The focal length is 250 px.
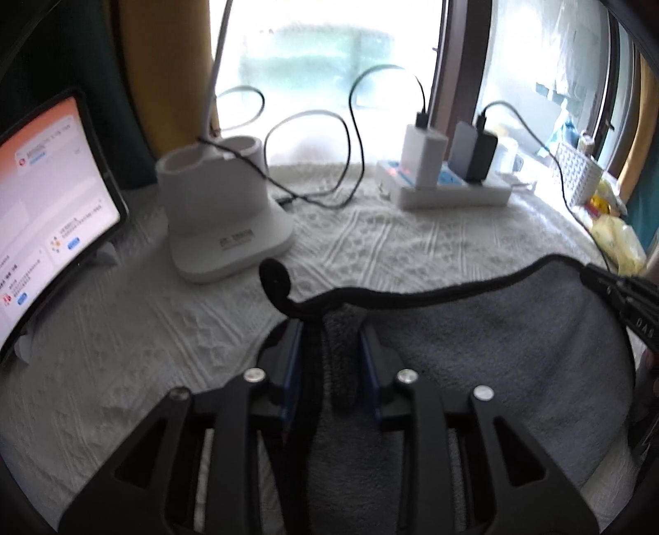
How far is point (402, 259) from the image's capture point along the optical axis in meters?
0.196

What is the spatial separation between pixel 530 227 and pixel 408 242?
0.665 feet

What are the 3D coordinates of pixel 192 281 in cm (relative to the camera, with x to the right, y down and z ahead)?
(-9.8, 1.1, 16.5)

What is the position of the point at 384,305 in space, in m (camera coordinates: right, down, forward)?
(0.035, 0.024, 0.151)

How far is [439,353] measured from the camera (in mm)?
132

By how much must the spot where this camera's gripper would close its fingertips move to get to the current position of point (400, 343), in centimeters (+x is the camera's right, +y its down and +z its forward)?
(4.2, 1.0, 0.6)

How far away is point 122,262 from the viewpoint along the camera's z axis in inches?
6.80

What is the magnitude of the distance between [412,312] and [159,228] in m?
0.235

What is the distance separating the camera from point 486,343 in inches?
5.35

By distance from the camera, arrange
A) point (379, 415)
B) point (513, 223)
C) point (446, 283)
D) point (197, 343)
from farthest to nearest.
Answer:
1. point (513, 223)
2. point (446, 283)
3. point (197, 343)
4. point (379, 415)

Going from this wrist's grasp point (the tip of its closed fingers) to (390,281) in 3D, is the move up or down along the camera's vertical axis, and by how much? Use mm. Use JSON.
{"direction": "up", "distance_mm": 24}

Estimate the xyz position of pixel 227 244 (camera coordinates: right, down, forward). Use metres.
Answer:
(-0.075, -0.017, 0.181)

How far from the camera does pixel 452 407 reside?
0.061 metres

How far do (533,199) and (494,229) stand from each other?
7.39 inches

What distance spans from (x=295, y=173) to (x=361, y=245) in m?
0.135

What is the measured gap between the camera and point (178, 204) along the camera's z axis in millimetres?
164

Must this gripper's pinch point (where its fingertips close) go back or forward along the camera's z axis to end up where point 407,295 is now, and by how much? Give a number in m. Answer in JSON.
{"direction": "forward", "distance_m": 0.031}

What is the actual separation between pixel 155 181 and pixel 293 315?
265mm

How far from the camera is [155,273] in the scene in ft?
0.552

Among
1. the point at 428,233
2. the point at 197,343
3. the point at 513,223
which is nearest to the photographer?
the point at 197,343

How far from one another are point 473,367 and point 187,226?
22.6cm

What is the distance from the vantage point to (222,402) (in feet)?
0.203

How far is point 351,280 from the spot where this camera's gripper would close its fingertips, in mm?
57

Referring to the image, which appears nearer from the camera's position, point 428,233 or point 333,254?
point 333,254

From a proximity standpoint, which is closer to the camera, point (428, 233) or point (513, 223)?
point (428, 233)

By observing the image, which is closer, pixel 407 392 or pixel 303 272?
pixel 407 392

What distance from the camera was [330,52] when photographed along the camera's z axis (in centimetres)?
29.0
